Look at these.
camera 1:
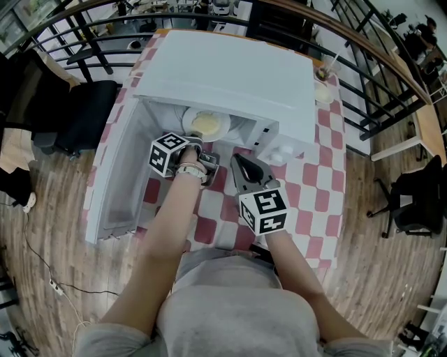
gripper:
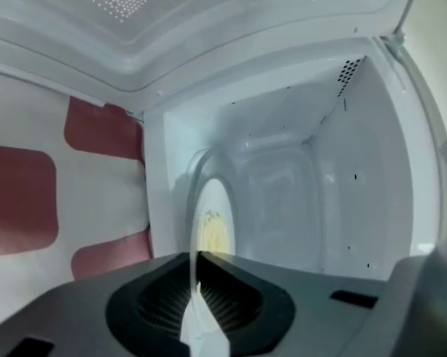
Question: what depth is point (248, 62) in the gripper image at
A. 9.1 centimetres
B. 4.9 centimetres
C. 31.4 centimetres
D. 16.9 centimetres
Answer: A

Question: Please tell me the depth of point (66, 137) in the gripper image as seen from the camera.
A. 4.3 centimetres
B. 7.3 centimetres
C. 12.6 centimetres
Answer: B

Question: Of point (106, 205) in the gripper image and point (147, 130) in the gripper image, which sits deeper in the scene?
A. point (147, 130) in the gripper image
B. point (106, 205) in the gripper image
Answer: A

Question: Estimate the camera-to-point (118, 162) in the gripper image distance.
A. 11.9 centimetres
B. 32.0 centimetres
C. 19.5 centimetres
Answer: A

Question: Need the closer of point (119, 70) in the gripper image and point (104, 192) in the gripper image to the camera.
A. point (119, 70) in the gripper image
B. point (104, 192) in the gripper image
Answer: A

